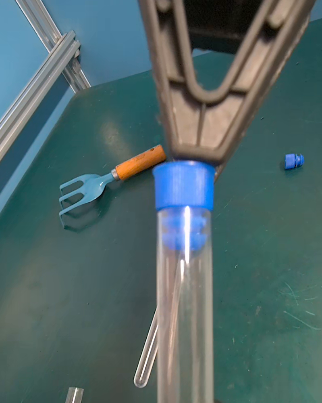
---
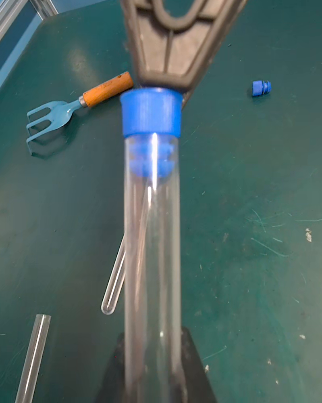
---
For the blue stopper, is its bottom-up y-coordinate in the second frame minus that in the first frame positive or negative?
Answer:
Positive.
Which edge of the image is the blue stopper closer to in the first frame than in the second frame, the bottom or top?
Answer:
Bottom.
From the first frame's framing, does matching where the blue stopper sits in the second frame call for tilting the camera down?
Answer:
Yes.
